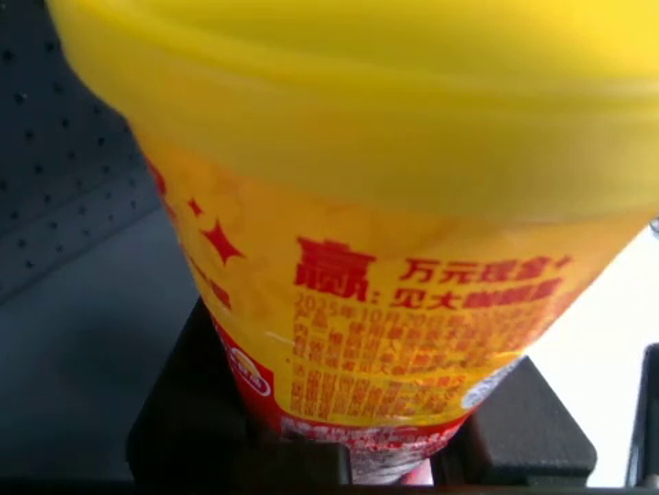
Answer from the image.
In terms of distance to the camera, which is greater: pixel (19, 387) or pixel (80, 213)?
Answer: Pixel (80, 213)
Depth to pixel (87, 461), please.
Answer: 24.6 cm
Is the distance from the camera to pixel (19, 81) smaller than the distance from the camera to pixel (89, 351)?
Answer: Yes
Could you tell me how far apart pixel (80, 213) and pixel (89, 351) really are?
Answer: 10.5 cm
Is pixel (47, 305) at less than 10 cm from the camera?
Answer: No
